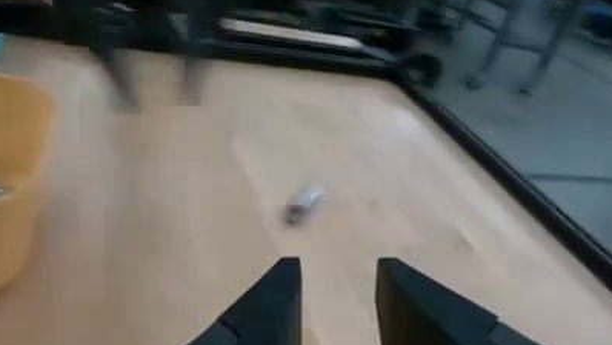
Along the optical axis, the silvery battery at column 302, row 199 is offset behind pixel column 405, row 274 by 30.9 centimeters.
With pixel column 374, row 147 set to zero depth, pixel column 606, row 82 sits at 360.5 centimeters.
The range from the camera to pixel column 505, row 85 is 349.5 centimeters.
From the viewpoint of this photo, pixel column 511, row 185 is 53.8 centimeters away.
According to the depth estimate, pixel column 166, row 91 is 52.0 centimeters from the camera.
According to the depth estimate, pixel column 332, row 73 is 70.1 centimeters from the camera.
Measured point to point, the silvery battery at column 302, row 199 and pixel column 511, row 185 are 25.8 centimeters apart.
